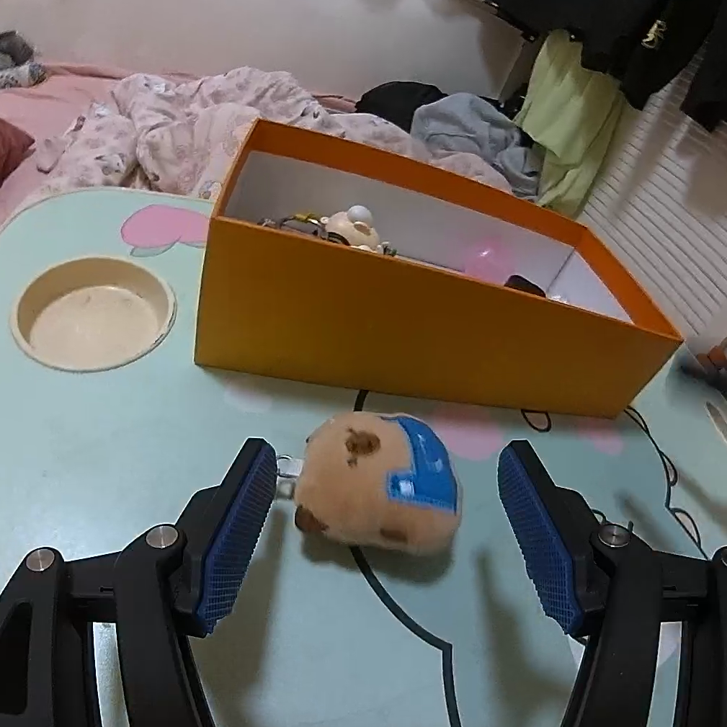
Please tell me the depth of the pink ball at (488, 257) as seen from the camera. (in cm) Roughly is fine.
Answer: 30 centimeters.
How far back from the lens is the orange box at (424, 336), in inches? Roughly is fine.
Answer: 7 inches.
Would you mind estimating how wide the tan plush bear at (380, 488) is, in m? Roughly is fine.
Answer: 0.05 meters.
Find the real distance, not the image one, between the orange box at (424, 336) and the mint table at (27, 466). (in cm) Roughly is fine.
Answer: 15 centimeters.
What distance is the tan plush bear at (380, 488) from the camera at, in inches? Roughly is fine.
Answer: 5 inches.
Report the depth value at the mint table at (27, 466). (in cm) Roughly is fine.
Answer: 11 centimeters.
